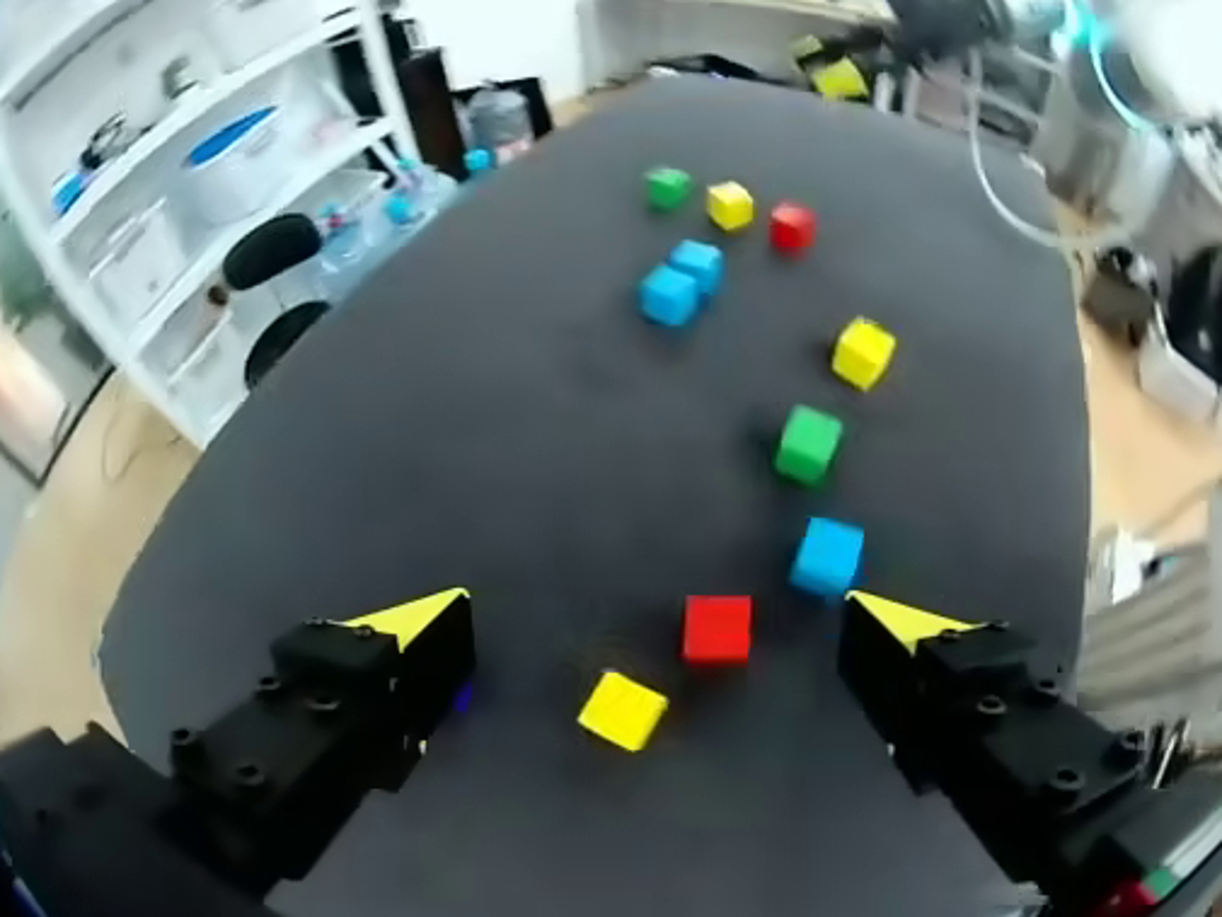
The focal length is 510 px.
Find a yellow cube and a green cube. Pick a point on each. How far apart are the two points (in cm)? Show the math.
Yellow cube: pixel (623, 710), depth ≈ 20.2 cm
Green cube: pixel (811, 436), depth ≈ 28.2 cm
Gap across the image ≈ 15.9 cm
Depth gap = 28.2 − 20.2 = 8.0 cm
Total distance = √(gap across the image² + depth gap²) = √(15.9² + 8.0²) = 17.8 cm
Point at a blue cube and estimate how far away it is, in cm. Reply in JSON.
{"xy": [833, 545], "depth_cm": 24.2}
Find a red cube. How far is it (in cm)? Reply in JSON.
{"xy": [715, 618], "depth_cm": 22.6}
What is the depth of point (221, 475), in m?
0.321
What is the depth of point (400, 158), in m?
1.408
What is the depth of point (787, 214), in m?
0.419
